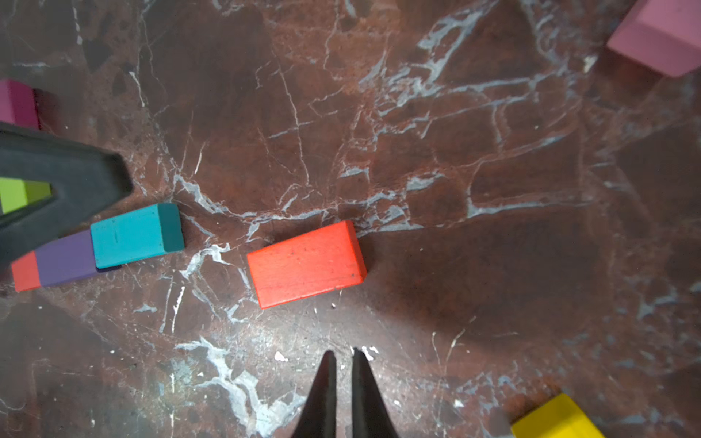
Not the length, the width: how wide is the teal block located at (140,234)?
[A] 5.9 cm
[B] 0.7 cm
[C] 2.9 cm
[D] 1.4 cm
[C]
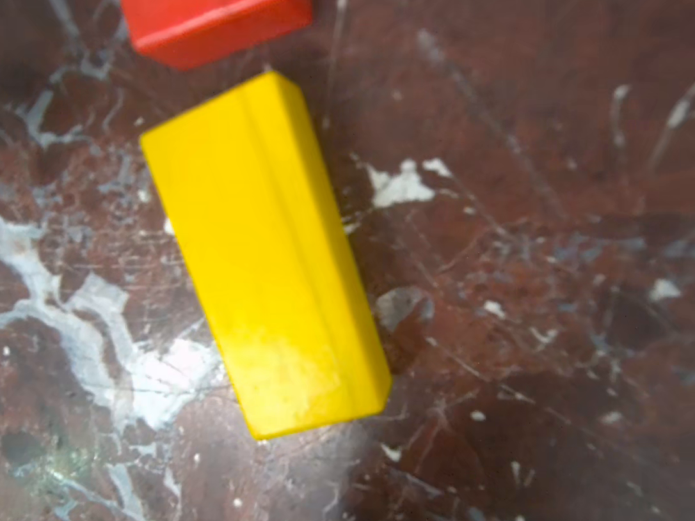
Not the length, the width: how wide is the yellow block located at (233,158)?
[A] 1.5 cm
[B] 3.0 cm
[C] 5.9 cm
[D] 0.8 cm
[B]
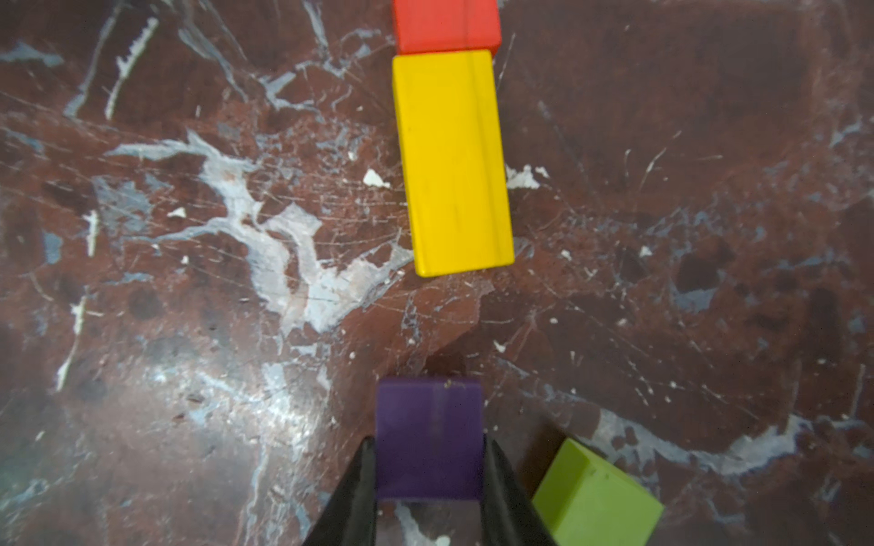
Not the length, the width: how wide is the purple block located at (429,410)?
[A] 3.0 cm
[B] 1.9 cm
[A]
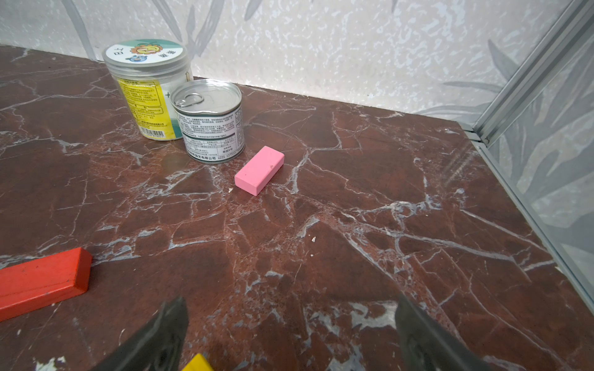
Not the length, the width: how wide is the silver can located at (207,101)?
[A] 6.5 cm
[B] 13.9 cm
[A]
